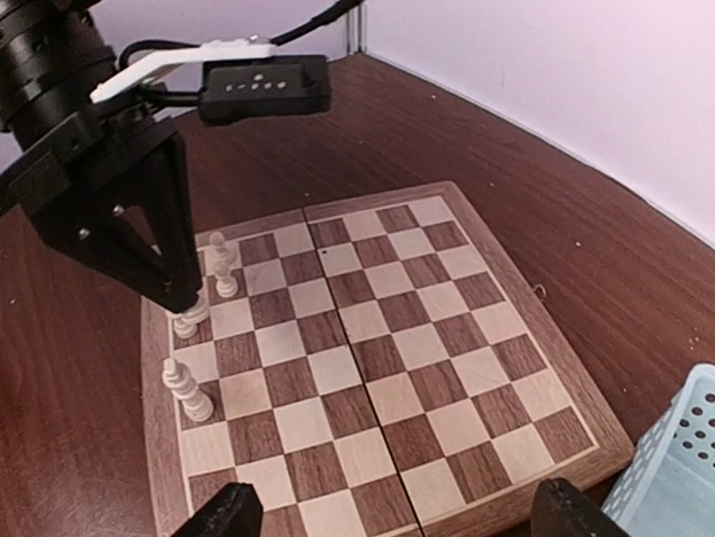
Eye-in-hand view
Input: Tell me the along-axis distance from the gripper's tips to the white pawn at [178, 379].
Output: 113 mm.
Input: How does the arm need to move the fingertips, in the gripper frame, to reach the light-blue basket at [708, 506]?
Output: Right 219 mm, down 157 mm, forward 81 mm.
Input: Lateral offset direction of the white pawn at [178, 379] relative to the TCP: left or right?
Output: Left.
